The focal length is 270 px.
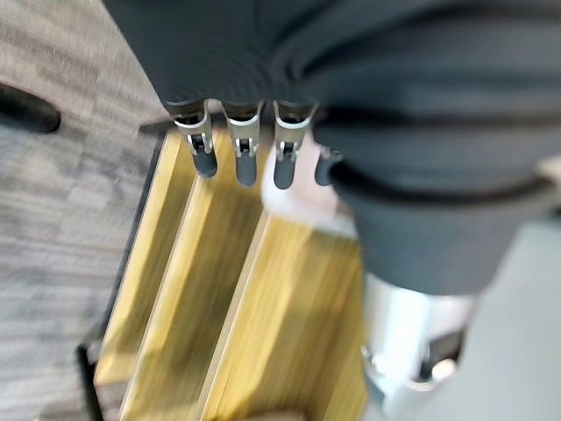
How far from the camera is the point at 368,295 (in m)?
0.07

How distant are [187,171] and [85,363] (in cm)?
46.6

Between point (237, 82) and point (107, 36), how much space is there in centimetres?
63.8

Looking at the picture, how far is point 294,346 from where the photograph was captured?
421 millimetres

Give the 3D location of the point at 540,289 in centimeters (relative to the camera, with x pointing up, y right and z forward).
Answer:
(-7.0, 28.3, 30.3)

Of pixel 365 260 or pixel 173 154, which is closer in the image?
pixel 365 260

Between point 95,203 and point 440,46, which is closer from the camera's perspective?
point 440,46

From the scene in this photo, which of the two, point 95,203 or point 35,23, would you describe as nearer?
point 35,23

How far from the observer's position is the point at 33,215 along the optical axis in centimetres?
51.2

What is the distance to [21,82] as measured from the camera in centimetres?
45.5

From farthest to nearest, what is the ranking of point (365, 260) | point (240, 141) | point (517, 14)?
1. point (240, 141)
2. point (365, 260)
3. point (517, 14)

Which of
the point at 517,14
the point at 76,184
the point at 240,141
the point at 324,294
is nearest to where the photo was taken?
the point at 517,14

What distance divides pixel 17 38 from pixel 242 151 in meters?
0.56

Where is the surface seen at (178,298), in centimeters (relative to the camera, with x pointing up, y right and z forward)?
(-11.9, -18.0, 45.4)

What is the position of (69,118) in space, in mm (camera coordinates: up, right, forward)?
(203, -407, 511)

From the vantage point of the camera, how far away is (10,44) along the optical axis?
1.416 ft

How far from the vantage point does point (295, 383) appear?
442mm

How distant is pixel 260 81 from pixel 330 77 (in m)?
0.02

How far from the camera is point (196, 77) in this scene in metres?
0.07

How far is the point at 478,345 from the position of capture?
0.33 metres

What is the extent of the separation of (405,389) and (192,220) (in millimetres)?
410

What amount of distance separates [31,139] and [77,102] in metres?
0.10

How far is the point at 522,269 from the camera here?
1.040 feet
